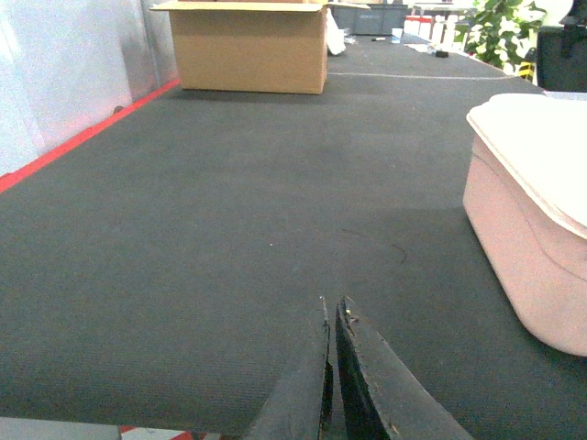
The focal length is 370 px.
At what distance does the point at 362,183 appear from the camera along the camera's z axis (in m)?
0.636

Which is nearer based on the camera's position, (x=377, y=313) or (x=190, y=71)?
(x=377, y=313)

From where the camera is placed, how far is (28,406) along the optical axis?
1.045 ft

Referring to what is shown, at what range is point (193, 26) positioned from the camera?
3.550ft

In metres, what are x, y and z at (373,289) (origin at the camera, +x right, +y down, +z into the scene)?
(0.079, 0.068, 0.413)

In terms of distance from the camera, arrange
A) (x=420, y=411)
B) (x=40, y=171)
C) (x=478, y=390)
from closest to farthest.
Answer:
(x=420, y=411) → (x=478, y=390) → (x=40, y=171)

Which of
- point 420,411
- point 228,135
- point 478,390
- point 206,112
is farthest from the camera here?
point 206,112

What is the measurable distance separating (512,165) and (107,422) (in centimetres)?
42.9

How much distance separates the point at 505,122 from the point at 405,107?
696 millimetres

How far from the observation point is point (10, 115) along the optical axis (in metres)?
0.682

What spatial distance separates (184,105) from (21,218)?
0.616 m

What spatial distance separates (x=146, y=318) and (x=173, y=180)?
33.0cm

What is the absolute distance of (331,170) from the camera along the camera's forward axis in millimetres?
681

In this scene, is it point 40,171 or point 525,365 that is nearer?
point 525,365

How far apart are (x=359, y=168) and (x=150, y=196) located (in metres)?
0.369

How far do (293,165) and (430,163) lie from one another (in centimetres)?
26.7

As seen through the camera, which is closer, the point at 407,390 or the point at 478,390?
the point at 407,390

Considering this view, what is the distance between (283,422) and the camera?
6.1 centimetres

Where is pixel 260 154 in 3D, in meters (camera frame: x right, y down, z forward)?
(-0.086, -0.149, 0.745)

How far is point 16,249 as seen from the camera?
46.9cm

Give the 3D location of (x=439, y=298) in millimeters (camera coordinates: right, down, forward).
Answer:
(149, 76, 401)

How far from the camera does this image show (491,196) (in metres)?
0.425

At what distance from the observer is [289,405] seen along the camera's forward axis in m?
0.065
